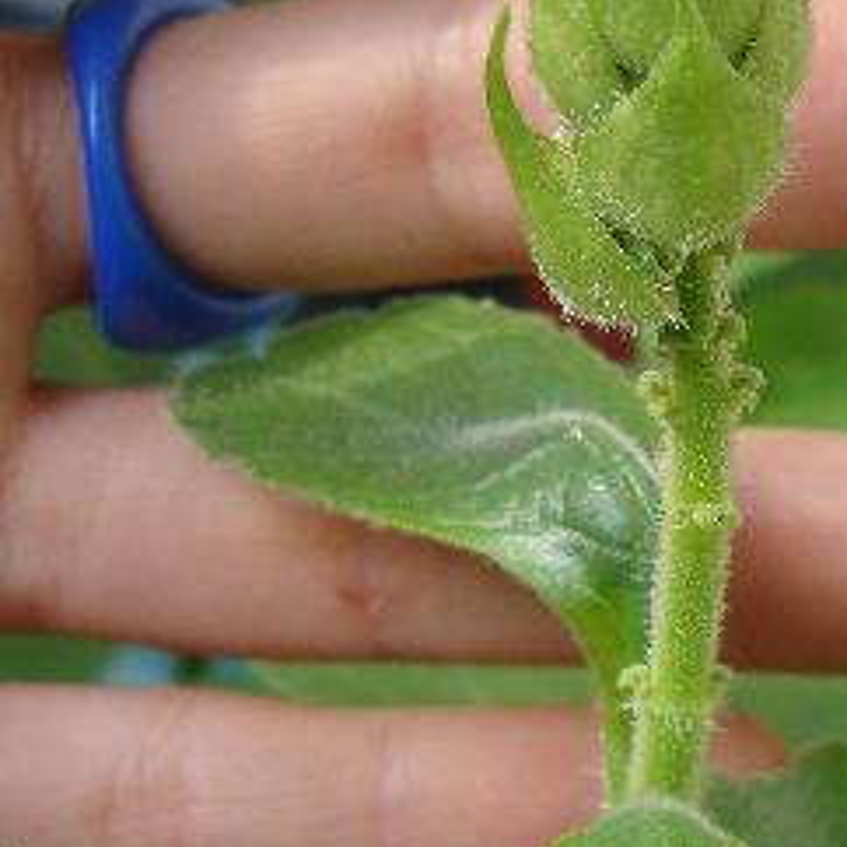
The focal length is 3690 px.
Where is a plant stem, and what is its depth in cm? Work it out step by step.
Location: (691, 537)
Opposite edges: (670, 796), (712, 250)
Apparent size = √((712 − 670)² + (796 − 250)²) = 548 px
Actual size ≈ 2.8 cm
Distance from the camera = focal length × actual size ÷ apparent size = 3690 × 2.8 ÷ 548 = 18.9 cm
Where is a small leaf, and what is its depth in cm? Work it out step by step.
Location: (456, 446)
Opposite edges: (211, 365), (652, 526)
Apparent size = √((652 − 211)² + (526 − 365)²) = 469 px
Actual size ≈ 2.9 cm
Distance from the camera = focal length × actual size ÷ apparent size = 3690 × 2.9 ÷ 469 = 22.8 cm
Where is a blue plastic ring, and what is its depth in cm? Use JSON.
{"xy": [113, 208], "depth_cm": 25.2}
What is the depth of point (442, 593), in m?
0.252
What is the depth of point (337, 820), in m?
0.258
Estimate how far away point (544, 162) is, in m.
0.174
